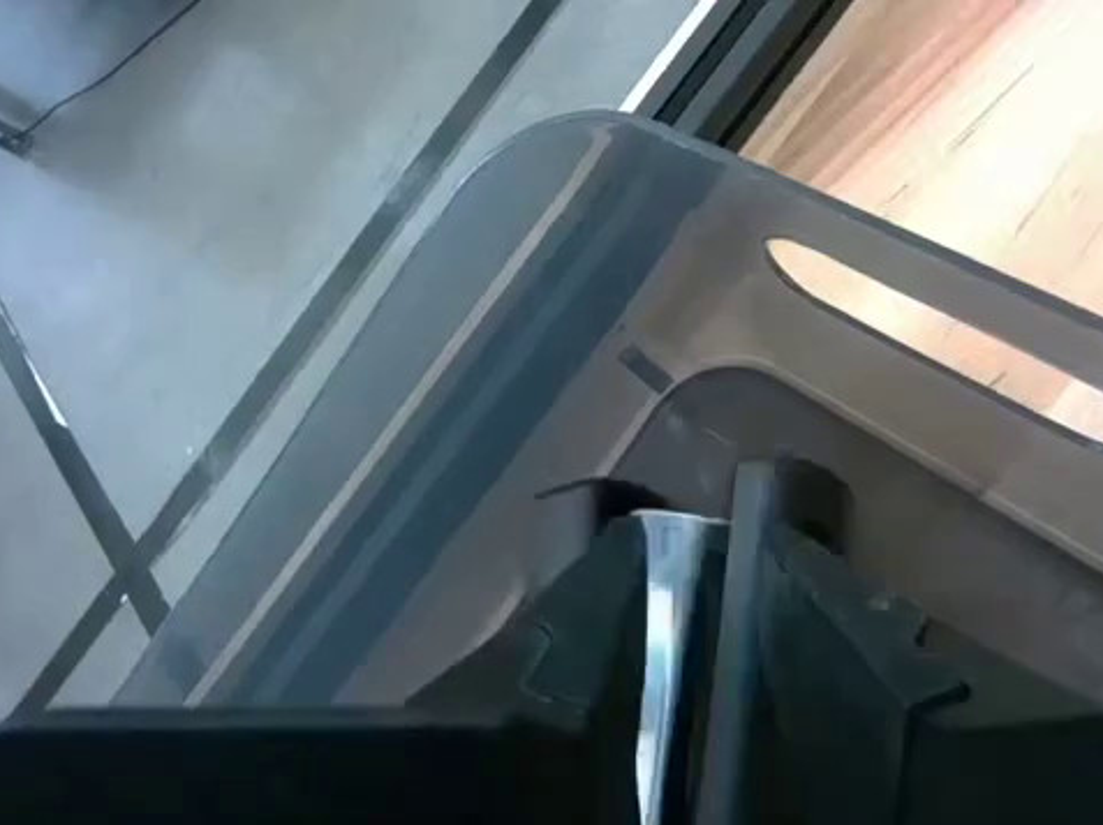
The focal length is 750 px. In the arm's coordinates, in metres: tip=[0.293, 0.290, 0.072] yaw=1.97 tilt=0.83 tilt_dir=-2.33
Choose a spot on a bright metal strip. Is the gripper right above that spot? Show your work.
Bright metal strip: pixel (664, 636)
Spot straight below the gripper: (702, 551)
Gap right in the image ≈ 0.000 m
Gap up in the image ≈ -0.014 m
Image right, in the arm's axes = (cos(yaw), sin(yaw)) = (cos(1.97), sin(1.97)) = (-0.389, 0.921)
Image up, in the arm's axes = (-sin(yaw), cos(yaw)) = (-0.921, -0.389)
Move = gap right · image right + gap up · image up = 0.000 · (-0.389, 0.921) + (-0.014) · (-0.921, -0.389) = (0.013, 0.005) m
New position = tip + move = (0.293, 0.290) + (0.013, 0.005) = (0.306, 0.295) m
Length of the move = √(0.013² + 0.005²) = 0.014 m
Lined up (within 0.02 m)? 0.014 < 0.02, so yes
